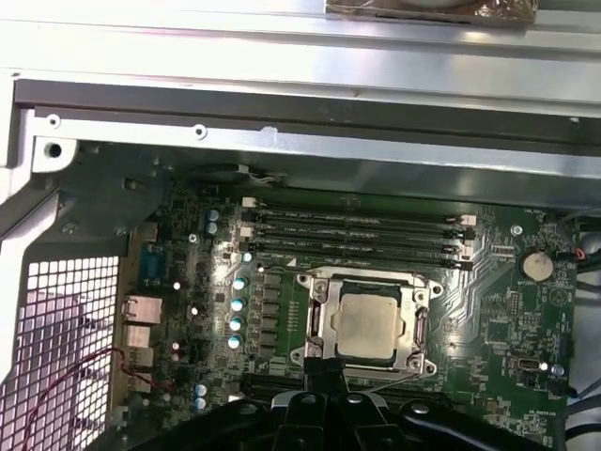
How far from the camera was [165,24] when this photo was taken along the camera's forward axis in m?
0.296

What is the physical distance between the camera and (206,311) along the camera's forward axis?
0.268 metres

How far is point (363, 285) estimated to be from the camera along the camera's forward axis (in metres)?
0.260

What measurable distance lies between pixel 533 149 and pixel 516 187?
93 millimetres

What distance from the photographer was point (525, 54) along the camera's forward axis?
284mm

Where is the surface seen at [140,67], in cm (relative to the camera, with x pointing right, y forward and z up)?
(-12.7, 29.6, 13.0)

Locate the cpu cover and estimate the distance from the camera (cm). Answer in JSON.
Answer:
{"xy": [362, 280], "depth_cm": 26.1}

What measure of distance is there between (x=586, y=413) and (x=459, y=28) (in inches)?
11.89

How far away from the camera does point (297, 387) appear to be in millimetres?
262

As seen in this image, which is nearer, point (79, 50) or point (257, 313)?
point (257, 313)

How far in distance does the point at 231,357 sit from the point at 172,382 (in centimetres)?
4.7

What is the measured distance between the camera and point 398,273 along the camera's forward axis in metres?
0.261

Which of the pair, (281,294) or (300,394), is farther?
(281,294)

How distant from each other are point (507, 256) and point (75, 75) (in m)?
0.359

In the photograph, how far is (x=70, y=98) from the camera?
122mm

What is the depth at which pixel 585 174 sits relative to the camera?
0.376 feet

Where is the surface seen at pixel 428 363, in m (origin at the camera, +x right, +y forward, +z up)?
(0.091, 0.260, -0.093)

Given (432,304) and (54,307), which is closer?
(54,307)
